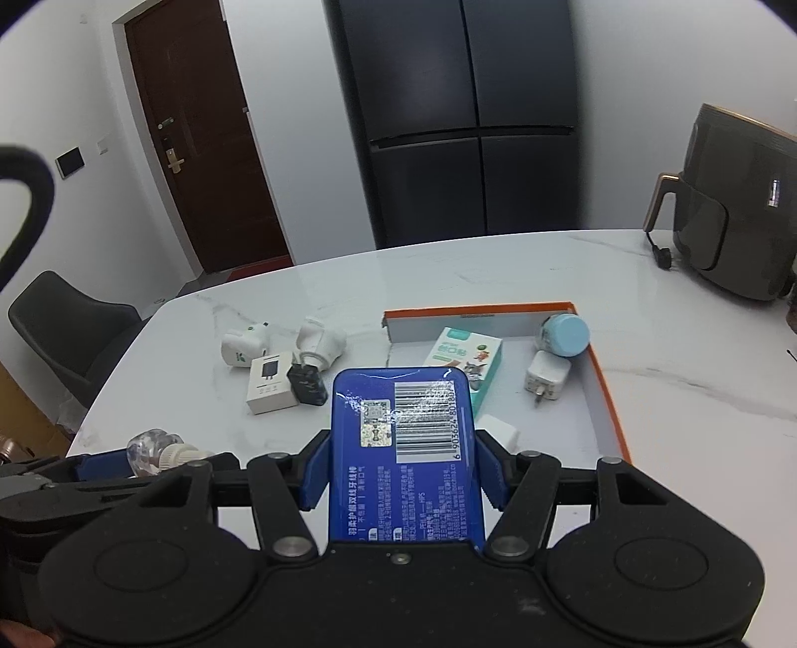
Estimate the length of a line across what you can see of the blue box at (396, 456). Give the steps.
True size ~ 4.9 cm
Endpoints: (331, 455), (475, 458)
Size in pixels = sqrt((475 - 331)**2 + (458 - 455)**2) = 144 px
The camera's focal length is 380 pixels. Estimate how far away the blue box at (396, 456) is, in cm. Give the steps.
Distance = focal length * true size / size in pixels = 380 * 4.9 / 144 = 12.9 cm
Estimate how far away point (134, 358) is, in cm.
58.0
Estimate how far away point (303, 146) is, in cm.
117.5
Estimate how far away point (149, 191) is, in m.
1.846
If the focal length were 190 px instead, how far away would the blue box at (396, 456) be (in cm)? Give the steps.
Distance = focal length * true size / size in pixels = 190 * 4.9 / 144 = 6.5 cm
